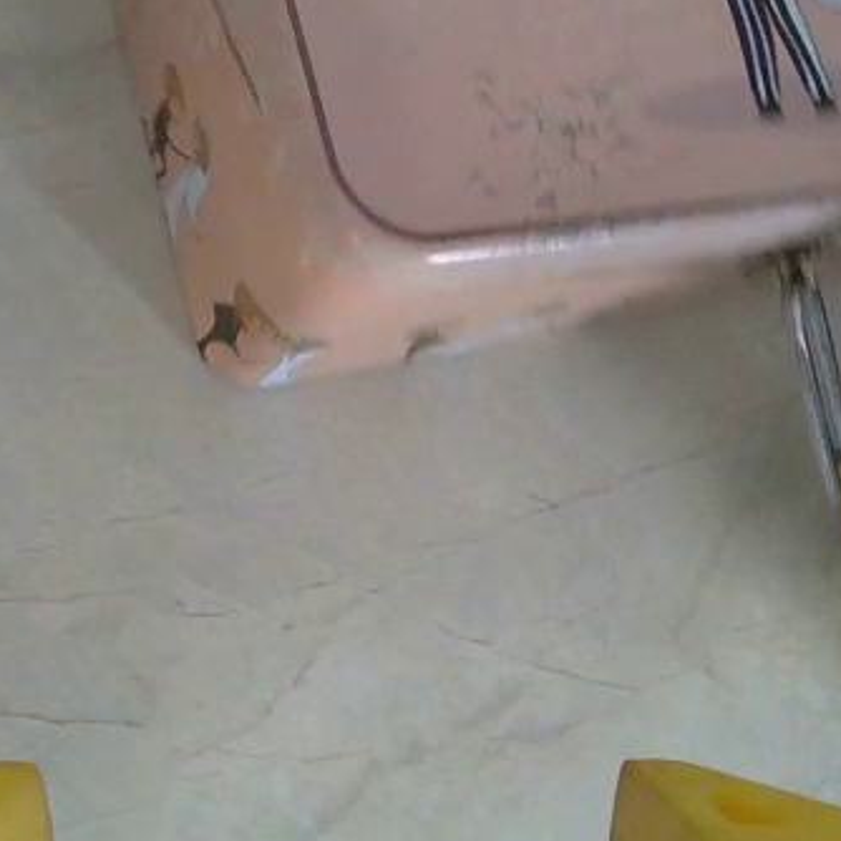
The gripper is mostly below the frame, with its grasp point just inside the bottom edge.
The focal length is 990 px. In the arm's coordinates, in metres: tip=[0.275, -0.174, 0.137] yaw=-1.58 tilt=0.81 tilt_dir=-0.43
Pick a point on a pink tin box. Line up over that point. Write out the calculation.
Pink tin box: pixel (540, 86)
Going straight down, the gripper lands at: (97, 760)
Offset right in the image ≈ 0.050 m
Offset up in the image ≈ 0.109 m
Image right, in the arm's axes = (cos(yaw), sin(yaw)) = (cos(-1.58), sin(-1.58)) = (-0.009, -1.000)
Image up, in the arm's axes = (-sin(yaw), cos(yaw)) = (1.000, -0.009)
Move = offset right · image right + offset up · image up = 0.050 · (-0.009, -1.000) + 0.109 · (1.000, -0.009) = (0.109, -0.051) m
New position = tip + move = (0.275, -0.174) + (0.109, -0.051) = (0.384, -0.225) m
Length of the move = √(0.109² + (-0.051)²) = 0.120 m
Already lined up (within 0.02 m)? 0.120 ≥ 0.02, so no
